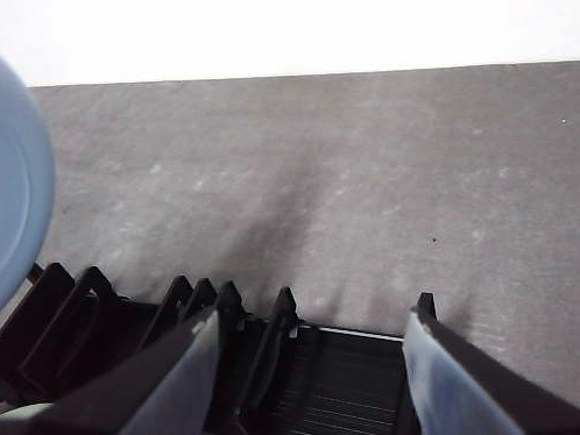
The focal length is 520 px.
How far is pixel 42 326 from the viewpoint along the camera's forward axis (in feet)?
1.54

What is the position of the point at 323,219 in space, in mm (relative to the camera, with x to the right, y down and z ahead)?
(35, 2, 553)

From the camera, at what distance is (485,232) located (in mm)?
484

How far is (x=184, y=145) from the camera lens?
71.2 centimetres

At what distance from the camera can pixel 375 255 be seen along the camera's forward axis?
50.2cm

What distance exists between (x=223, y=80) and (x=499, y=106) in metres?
0.41

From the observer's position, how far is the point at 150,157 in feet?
2.34

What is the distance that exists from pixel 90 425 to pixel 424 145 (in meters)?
0.55

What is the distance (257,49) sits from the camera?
756mm

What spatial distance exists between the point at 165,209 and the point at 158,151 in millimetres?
120

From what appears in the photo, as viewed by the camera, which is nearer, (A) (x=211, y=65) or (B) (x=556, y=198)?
(B) (x=556, y=198)

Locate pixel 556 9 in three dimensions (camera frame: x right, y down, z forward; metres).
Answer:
(0.303, -0.237, 0.590)

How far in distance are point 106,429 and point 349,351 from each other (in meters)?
0.37

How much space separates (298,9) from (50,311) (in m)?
0.47

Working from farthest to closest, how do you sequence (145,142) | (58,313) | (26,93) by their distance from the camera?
1. (145,142)
2. (58,313)
3. (26,93)

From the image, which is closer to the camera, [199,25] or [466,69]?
[466,69]

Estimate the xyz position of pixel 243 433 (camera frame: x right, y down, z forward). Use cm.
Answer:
(-3.2, 15.1, 36.8)

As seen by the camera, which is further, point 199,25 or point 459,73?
point 199,25

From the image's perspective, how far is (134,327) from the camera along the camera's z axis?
1.654 ft

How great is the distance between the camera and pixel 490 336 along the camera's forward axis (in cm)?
41.4

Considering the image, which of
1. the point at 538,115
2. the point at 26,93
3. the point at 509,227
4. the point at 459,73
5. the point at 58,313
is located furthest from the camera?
the point at 459,73

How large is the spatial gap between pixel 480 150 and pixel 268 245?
0.25 meters

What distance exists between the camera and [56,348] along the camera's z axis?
462 millimetres
